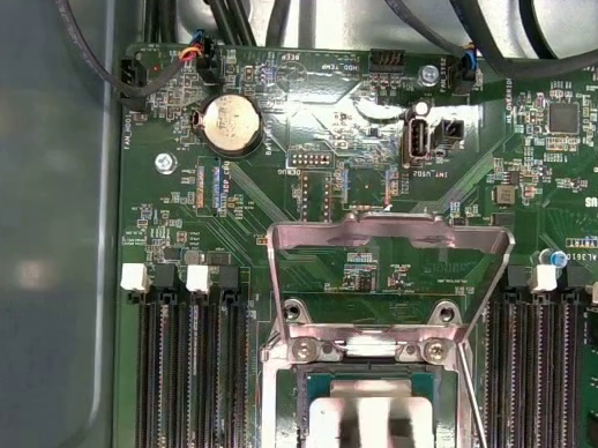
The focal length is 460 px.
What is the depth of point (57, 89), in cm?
12.8
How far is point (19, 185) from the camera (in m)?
0.113
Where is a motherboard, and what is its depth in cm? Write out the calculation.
Location: (565, 213)
Opposite edges: (417, 54), (417, 443)
Size in the image = 443 - 54 = 389 px
True size ≈ 13.7 cm
Distance from the camera = focal length · true size / size in the image = 460 · 13.7 / 389 = 16.2 cm
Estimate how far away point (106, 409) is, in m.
0.158
